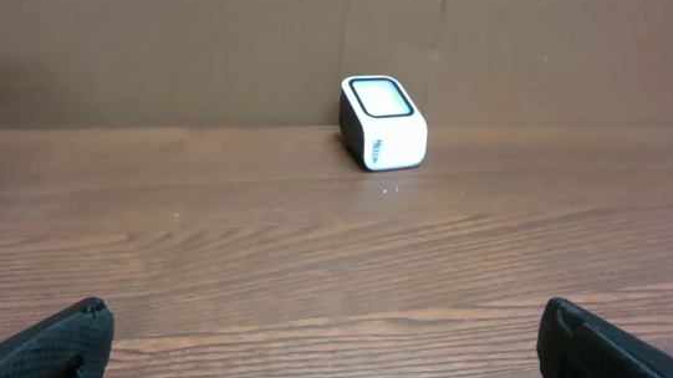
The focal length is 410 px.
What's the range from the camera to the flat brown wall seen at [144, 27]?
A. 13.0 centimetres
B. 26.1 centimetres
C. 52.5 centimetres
C.

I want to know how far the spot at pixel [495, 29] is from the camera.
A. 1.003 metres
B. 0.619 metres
B.

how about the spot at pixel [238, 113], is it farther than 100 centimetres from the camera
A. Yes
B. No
B.

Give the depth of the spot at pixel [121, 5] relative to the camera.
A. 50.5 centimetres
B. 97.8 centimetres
A.

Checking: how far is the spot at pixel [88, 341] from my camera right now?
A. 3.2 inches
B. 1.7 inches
A.

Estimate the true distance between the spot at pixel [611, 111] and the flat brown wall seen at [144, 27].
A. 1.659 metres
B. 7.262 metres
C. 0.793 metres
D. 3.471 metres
C.

